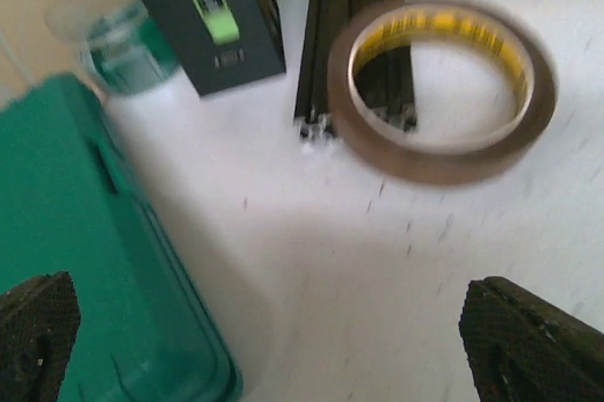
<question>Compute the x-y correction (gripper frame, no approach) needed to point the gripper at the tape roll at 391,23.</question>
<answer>0.058 m to the right and 0.029 m up</answer>
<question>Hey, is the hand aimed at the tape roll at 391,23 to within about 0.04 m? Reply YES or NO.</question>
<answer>NO</answer>
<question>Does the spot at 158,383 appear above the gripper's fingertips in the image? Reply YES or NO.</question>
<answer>NO</answer>
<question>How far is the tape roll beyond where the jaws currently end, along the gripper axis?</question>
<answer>0.158 m</answer>
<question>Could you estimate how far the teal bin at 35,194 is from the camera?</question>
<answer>0.216 m</answer>
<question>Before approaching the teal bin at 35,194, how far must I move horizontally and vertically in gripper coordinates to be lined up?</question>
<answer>0.115 m to the left and 0.043 m down</answer>
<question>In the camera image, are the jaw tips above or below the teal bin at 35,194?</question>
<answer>below</answer>
